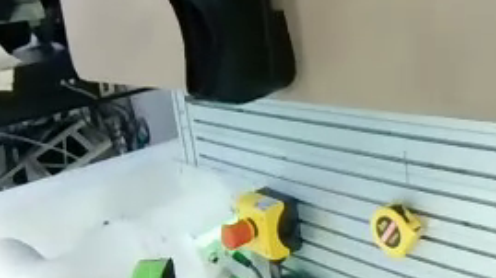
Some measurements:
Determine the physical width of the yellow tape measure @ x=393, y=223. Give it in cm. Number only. 5.9
